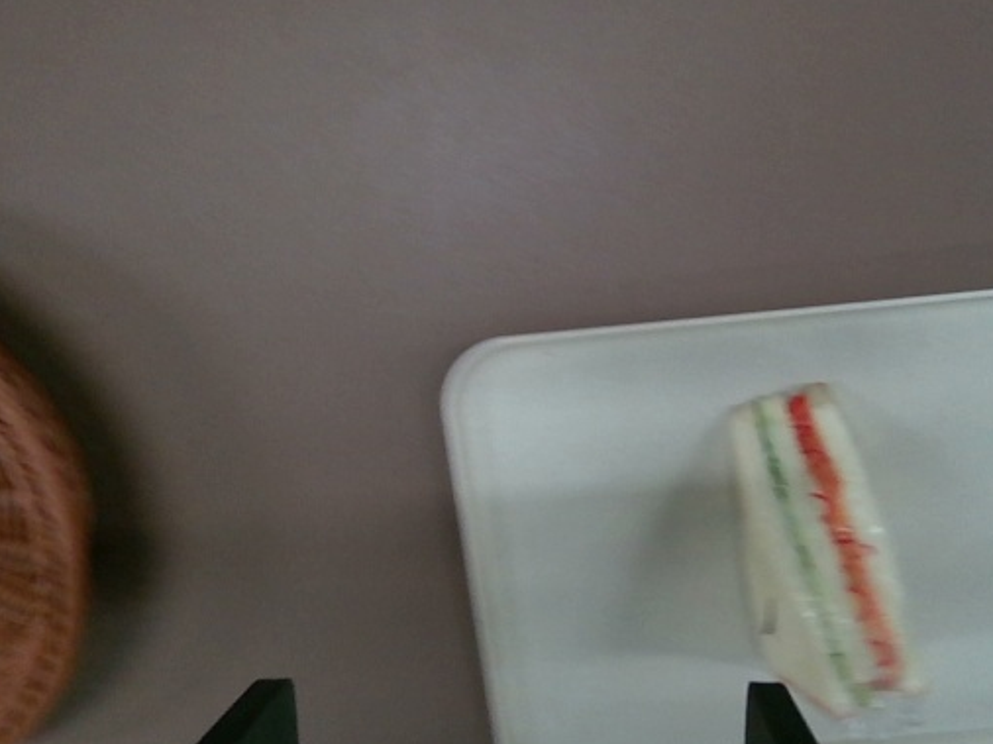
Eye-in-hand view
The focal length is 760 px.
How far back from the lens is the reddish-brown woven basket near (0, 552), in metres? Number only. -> 0.383
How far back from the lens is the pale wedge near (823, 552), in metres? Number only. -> 0.325
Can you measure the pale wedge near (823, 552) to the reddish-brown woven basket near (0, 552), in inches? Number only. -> 15.8
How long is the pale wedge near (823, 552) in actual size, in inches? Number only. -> 5.7
